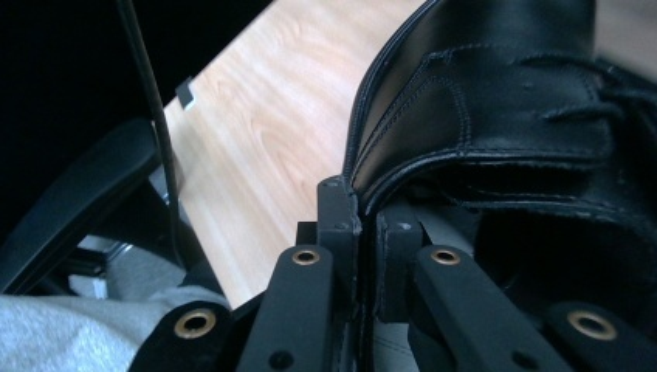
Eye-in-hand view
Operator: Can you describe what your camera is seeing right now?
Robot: My gripper's dark jaws are closed around the edge of a black leather item with stitching and laces, which looks like a shoe. Behind it is a light wood-grain surface. On the left there is a black curved part that looks like a chair's armrest, a dark cable and some grey fabric.
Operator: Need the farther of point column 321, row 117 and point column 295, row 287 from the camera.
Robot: Point column 321, row 117.
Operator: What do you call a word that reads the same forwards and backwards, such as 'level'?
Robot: A word that reads the same in both directions is called a palindrome.
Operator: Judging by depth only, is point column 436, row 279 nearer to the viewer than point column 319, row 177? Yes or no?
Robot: Yes.
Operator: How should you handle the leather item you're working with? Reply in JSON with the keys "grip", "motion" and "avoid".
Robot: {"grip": "firm but gentle on the edge of the leather", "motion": "slow and steady, keeping it supported", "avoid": "scratching the leather or snagging the laces"}
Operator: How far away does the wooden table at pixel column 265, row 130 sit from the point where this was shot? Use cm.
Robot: Approx. 38.3 cm.
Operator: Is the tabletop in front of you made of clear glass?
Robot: No, the tabletop has a light wood-grain finish.
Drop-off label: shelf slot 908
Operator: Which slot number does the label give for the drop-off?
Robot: Slot 908
